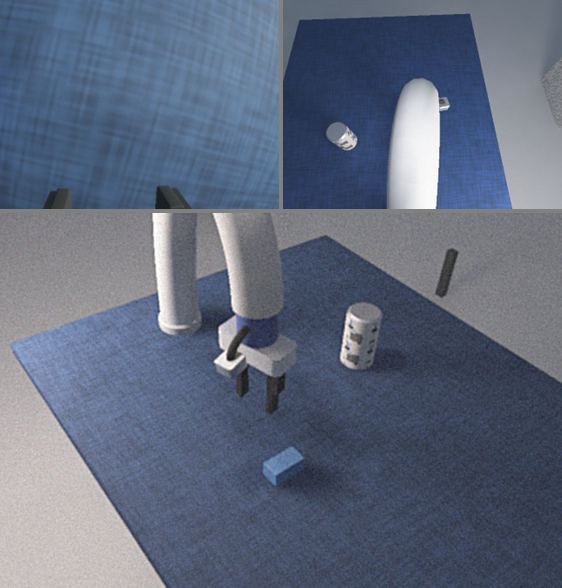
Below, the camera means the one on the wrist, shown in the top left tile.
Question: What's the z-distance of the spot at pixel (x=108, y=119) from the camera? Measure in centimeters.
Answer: It's roughly 17.1 centimeters from the lens.

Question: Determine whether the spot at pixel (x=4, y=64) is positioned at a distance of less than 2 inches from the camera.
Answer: no

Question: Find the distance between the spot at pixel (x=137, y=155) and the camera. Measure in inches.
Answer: Its depth is about 7.0 inches.

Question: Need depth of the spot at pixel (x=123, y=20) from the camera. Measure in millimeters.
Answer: The camera is 166 millimeters from the spot at pixel (x=123, y=20).

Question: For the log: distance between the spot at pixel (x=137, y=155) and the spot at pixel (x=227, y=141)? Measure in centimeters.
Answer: Straight line: 8.1 centimeters.

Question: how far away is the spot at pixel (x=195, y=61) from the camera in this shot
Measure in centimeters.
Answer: Its depth is about 18.0 centimeters.

